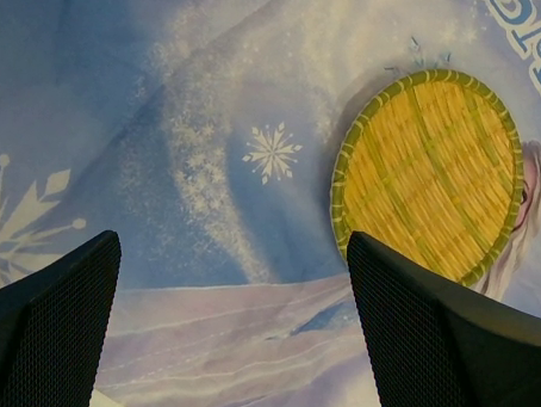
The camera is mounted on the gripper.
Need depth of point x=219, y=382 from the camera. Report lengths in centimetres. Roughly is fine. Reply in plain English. Point x=219, y=382 is at a depth of 33 cm.
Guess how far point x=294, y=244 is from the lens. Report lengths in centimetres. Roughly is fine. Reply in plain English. Point x=294, y=244 is at a depth of 34 cm.
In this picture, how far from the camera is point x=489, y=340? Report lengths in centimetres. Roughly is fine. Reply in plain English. The distance between the lens and point x=489, y=340 is 7 cm.
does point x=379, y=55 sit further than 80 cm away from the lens nope
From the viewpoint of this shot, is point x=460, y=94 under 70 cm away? yep
